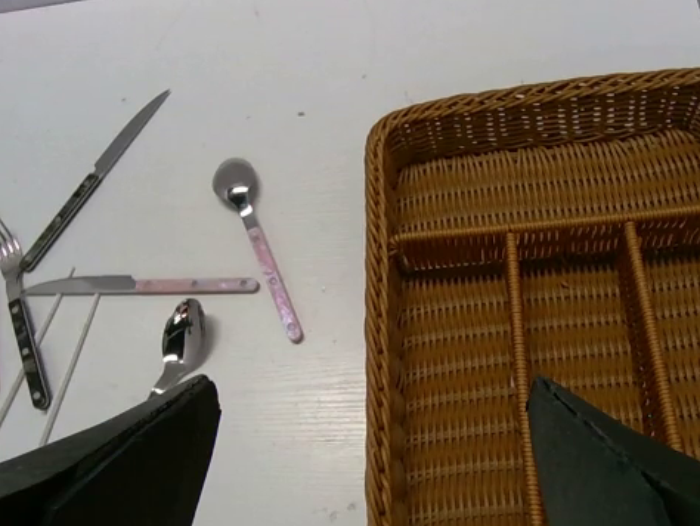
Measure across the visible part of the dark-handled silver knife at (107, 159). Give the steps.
Real size ~ 22.9 cm
Opposite edges: (22, 270), (159, 93)
Apparent size = sqrt((159 - 22)**2 + (270 - 93)**2) = 224 px
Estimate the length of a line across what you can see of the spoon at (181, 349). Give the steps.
Real size ~ 3.3 cm
Opposite edges: (163, 345), (204, 354)
Apparent size = sqrt((204 - 163)**2 + (354 - 345)**2) = 42 px
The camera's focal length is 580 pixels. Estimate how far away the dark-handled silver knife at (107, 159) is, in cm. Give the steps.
Depth = focal length * real size / apparent size = 580 * 22.9 / 224 = 59.3 cm
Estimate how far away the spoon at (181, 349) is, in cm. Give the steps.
Depth = focal length * real size / apparent size = 580 * 3.3 / 42 = 45.6 cm
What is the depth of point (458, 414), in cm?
42.9
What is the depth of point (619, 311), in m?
0.439
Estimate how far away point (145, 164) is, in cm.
57.7
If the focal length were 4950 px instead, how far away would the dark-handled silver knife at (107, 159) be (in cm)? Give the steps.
Depth = focal length * real size / apparent size = 4950 * 22.9 / 224 = 506.0 cm
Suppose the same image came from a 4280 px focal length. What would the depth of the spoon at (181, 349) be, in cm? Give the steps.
Depth = focal length * real size / apparent size = 4280 * 3.3 / 42 = 336.3 cm
